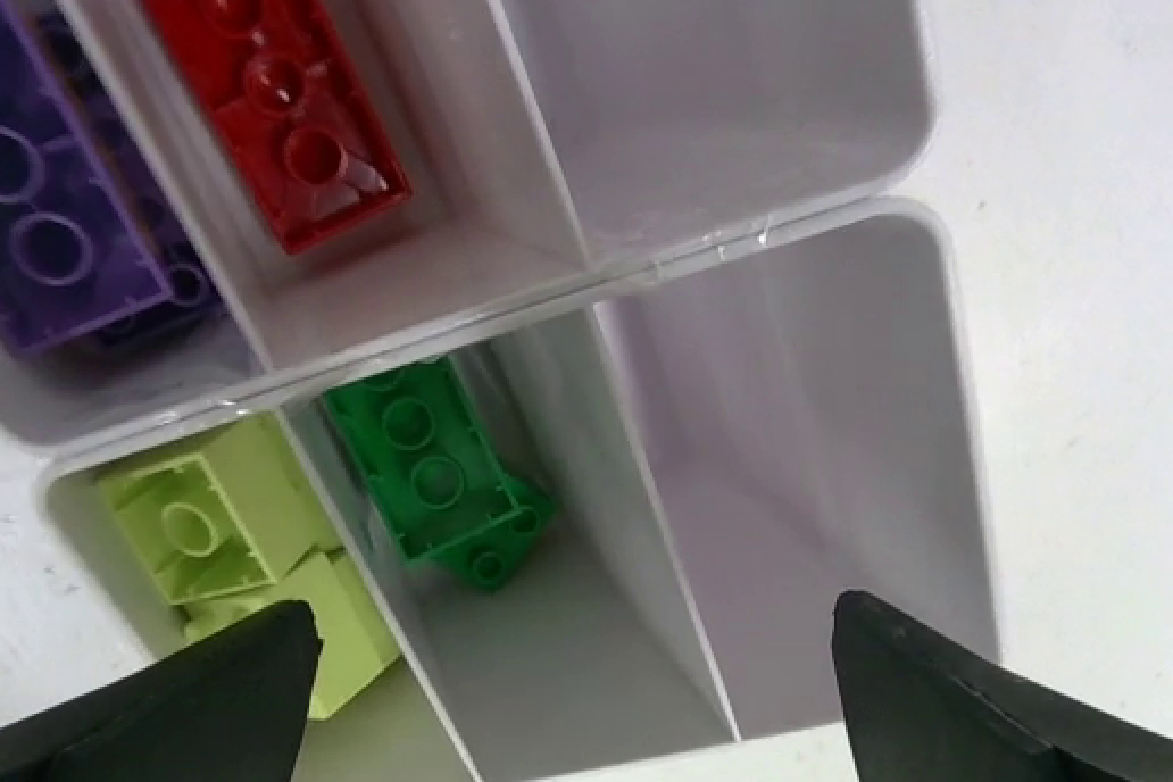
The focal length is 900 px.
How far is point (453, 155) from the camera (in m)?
0.177
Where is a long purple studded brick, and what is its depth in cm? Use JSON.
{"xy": [10, 178], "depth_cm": 16.2}
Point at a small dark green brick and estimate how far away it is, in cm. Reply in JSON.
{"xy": [430, 473], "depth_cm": 22.1}
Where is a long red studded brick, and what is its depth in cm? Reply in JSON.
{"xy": [285, 98], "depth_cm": 18.9}
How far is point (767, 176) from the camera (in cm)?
13.8
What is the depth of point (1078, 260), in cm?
30.5
